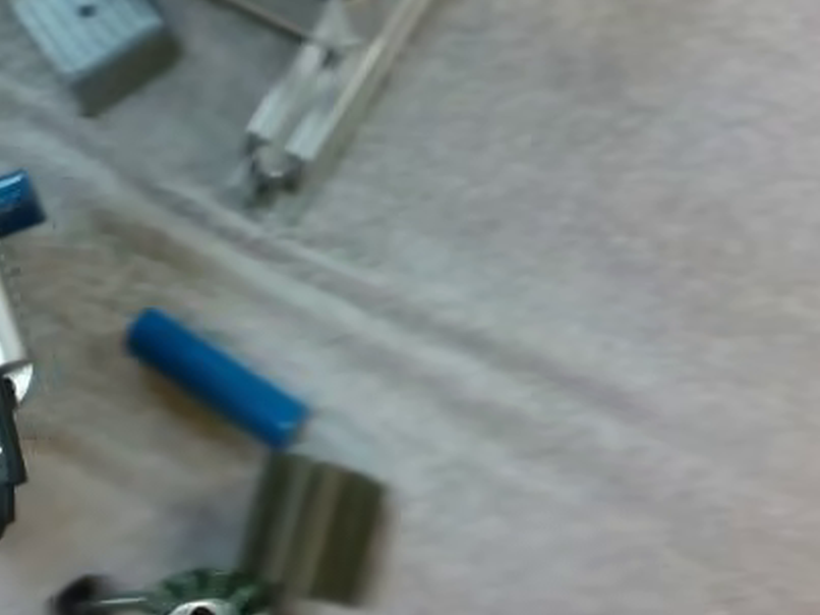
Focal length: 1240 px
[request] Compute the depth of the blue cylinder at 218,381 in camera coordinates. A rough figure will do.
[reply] Maybe 41 centimetres.
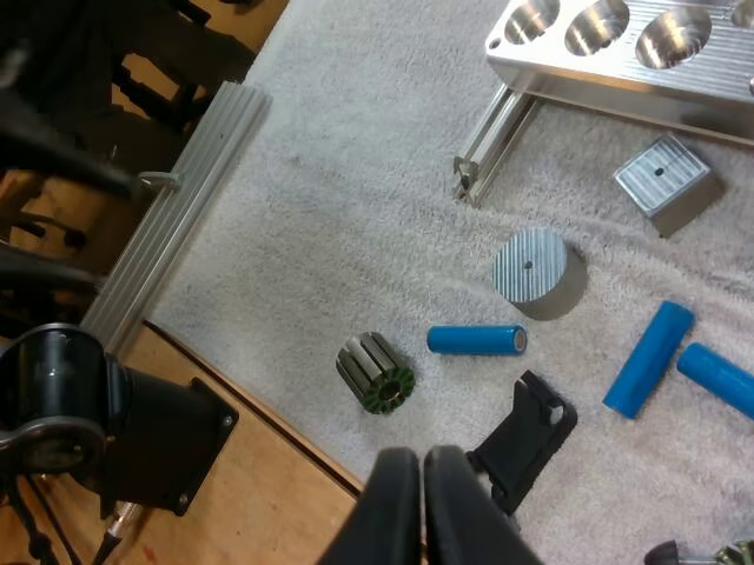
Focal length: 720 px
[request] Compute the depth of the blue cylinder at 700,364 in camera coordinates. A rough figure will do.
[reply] Maybe 36 centimetres.
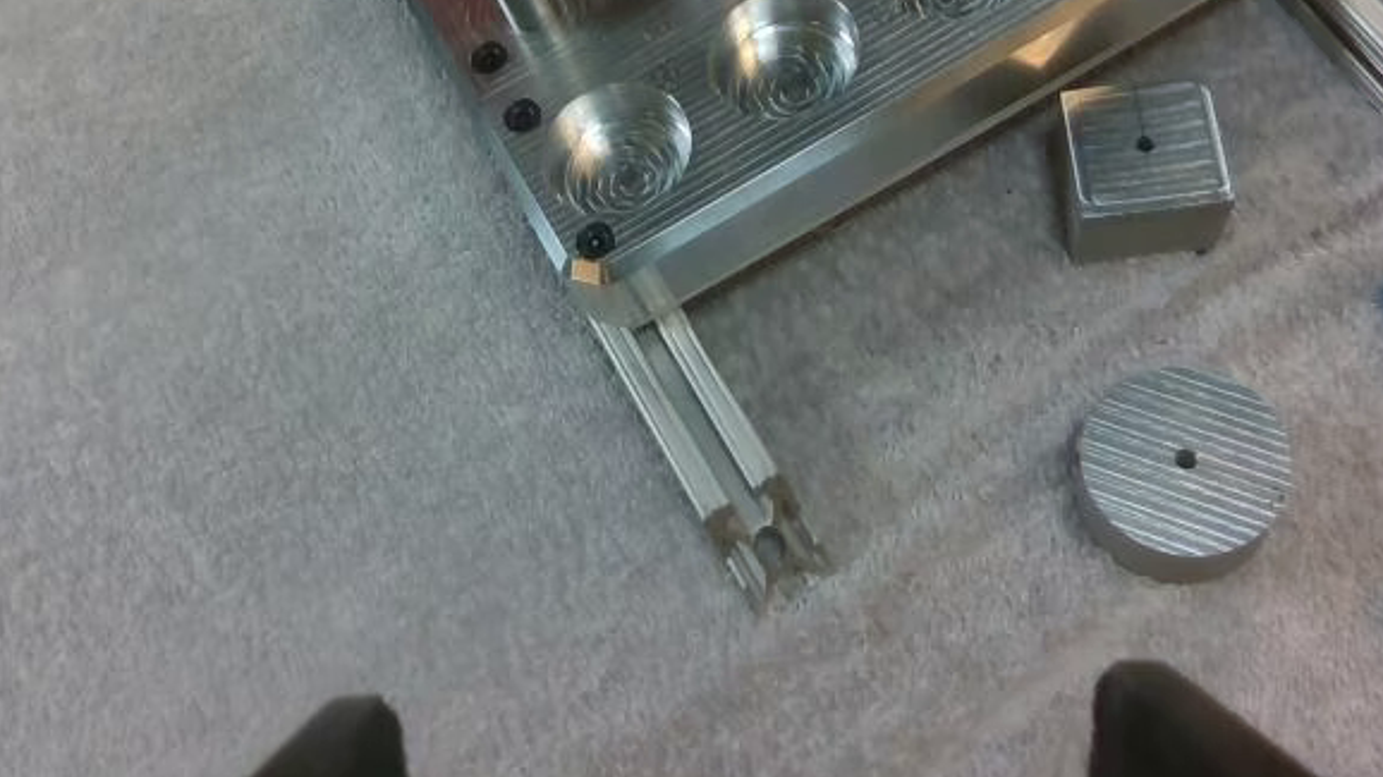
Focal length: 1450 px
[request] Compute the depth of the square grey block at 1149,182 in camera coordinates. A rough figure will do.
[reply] Maybe 39 centimetres.
